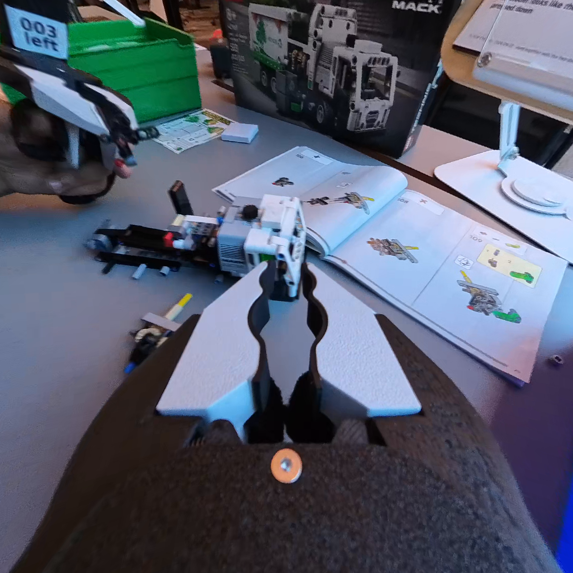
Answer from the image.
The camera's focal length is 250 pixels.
> For this image, determine the depth of the surface at x=566, y=539. (in millimetres)
134 mm
> Which has more distance from the camera: the surface at x=379, y=76 or the surface at x=467, y=26?
The surface at x=379, y=76
> What's the distance from my viewpoint to the surface at x=47, y=6 in millimetres?
225 mm
> Going by depth from the camera, is the surface at x=126, y=125 the nearer one relative to the surface at x=277, y=188? Reply YES or NO.
YES
> I want to know how far the surface at x=554, y=260 is from the camera. (in millimetres)
266 mm
